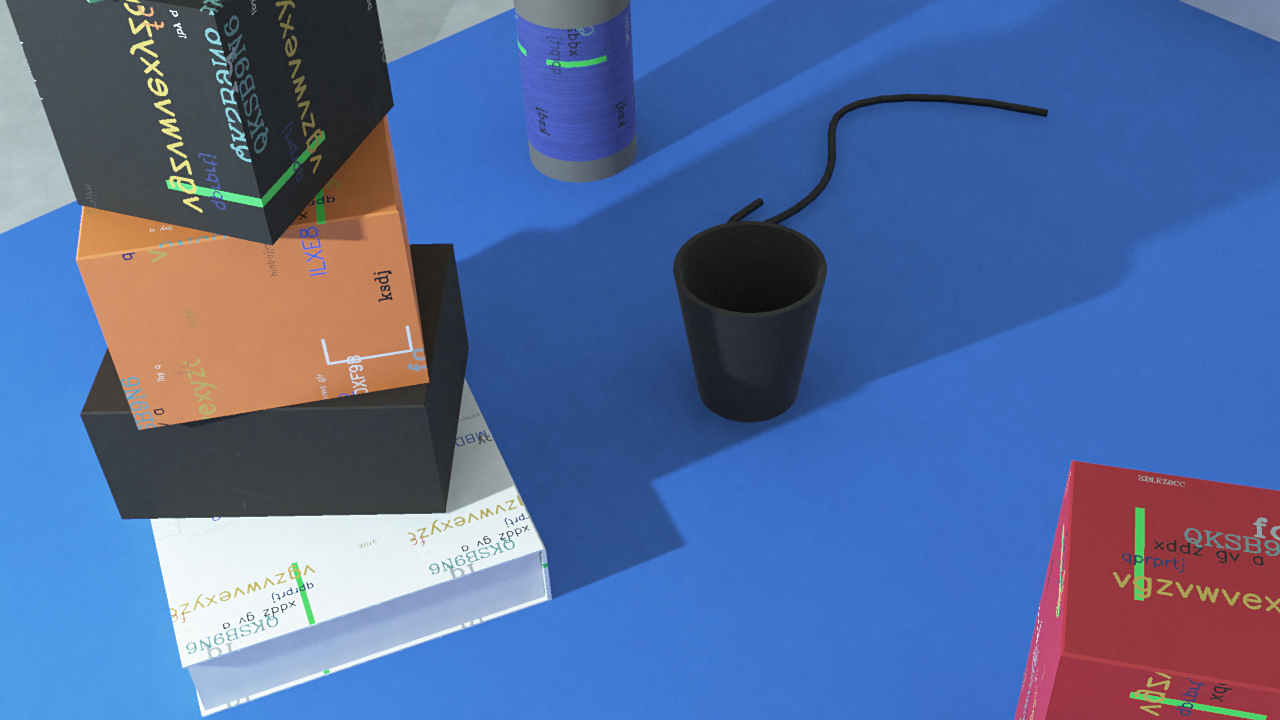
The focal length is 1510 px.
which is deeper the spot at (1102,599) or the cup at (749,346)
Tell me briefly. The cup at (749,346) is further away.
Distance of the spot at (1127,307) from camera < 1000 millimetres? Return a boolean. True
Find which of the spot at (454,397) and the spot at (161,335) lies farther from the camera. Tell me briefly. The spot at (454,397) is farther.
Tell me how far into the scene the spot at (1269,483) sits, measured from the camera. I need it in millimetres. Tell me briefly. It's about 695 millimetres away.
